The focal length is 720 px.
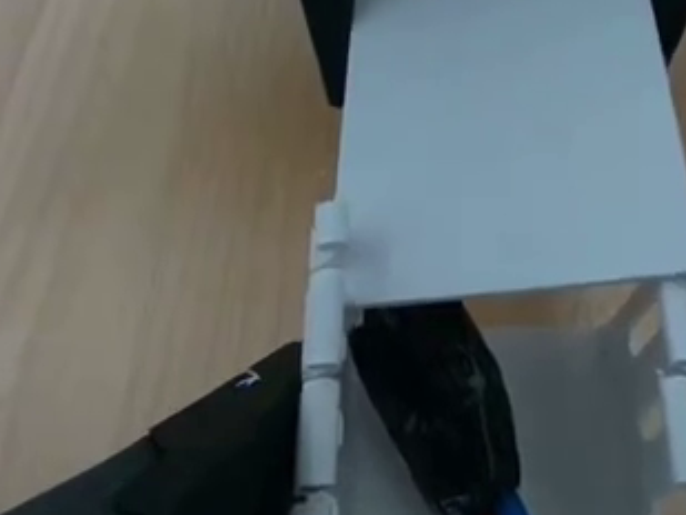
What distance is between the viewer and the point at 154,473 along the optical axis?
68 mm

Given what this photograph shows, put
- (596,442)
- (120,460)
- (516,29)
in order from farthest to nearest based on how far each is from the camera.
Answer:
(596,442) > (516,29) > (120,460)

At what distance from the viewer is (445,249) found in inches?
3.24

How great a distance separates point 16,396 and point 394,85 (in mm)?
94

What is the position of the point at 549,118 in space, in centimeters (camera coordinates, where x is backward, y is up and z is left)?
(-8.4, 1.7, -2.5)

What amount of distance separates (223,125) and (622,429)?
0.344 ft

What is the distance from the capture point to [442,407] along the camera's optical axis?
10.3 cm

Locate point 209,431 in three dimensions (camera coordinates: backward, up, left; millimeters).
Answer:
(-76, -18, 13)

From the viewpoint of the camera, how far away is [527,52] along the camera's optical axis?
0.295 ft

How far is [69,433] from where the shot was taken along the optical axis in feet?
0.445

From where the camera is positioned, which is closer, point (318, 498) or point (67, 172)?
point (318, 498)

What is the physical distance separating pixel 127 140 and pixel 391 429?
0.310 ft

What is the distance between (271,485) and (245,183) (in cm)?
8.5

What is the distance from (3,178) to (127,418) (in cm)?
6.2

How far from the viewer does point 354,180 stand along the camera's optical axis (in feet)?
0.293

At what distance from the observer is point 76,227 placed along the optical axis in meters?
0.155

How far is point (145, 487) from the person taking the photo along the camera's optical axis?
0.066 metres

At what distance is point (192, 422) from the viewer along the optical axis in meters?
0.079

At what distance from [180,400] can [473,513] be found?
6.0cm

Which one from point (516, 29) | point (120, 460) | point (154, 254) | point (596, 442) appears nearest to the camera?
point (120, 460)

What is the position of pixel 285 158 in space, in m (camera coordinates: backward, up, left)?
(-0.158, 0.021, 0.012)

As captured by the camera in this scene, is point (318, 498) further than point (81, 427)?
No

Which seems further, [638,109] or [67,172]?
[67,172]
